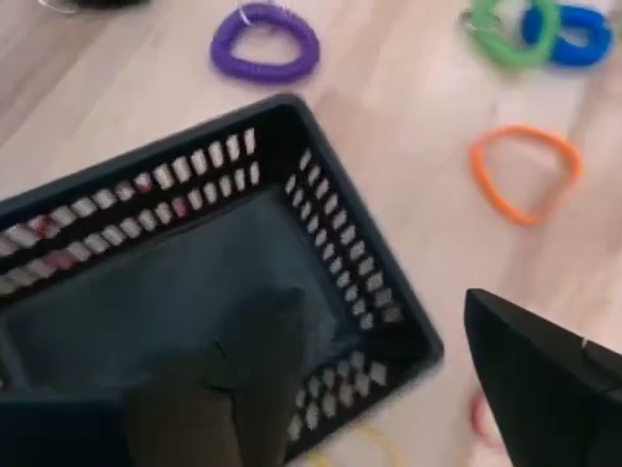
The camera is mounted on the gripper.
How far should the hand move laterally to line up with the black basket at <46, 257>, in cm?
Left: 13.4 cm
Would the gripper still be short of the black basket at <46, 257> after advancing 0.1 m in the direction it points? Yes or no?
No
